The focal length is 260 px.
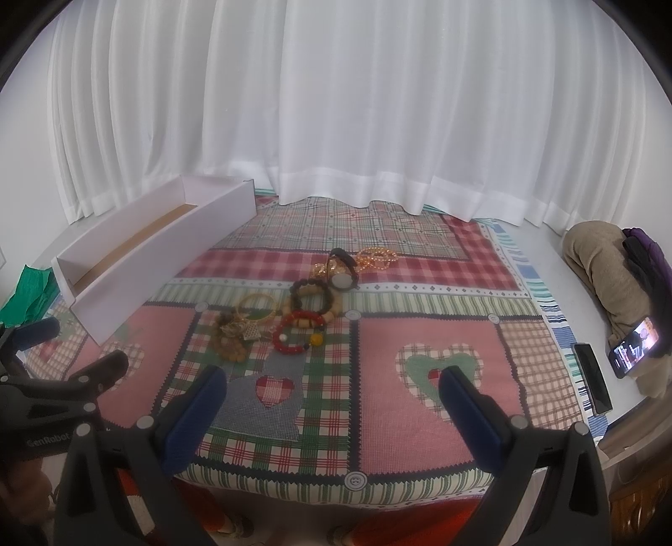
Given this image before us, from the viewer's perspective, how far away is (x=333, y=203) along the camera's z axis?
659 mm

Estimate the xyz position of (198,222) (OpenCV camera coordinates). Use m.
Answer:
(-0.261, -0.132, 0.447)

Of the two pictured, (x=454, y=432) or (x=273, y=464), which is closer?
(x=273, y=464)

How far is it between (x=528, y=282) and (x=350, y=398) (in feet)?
1.55

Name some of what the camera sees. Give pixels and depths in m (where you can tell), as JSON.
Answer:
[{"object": "dark bead bracelet", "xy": [313, 294]}, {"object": "black watch", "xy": [345, 269]}, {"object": "long white box", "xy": [150, 256], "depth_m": 0.369}, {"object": "gold bangle", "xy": [255, 308]}, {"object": "red bead bracelet", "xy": [299, 336]}, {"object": "lit phone", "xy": [634, 347]}]

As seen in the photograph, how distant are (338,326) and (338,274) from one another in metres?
0.11

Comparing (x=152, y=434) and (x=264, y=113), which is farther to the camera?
(x=264, y=113)

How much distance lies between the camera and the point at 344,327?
36.1cm

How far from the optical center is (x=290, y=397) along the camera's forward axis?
28.1cm

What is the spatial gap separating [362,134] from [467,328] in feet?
1.60

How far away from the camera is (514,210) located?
2.100 feet

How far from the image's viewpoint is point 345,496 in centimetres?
19.9

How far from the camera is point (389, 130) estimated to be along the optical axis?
54.5 centimetres

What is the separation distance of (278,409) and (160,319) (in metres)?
0.25

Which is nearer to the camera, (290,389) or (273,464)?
(273,464)

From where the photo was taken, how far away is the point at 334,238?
53.7 centimetres

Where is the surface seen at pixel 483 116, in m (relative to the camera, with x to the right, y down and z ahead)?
(0.388, -0.442, 0.461)

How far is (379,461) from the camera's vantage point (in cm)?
22.5
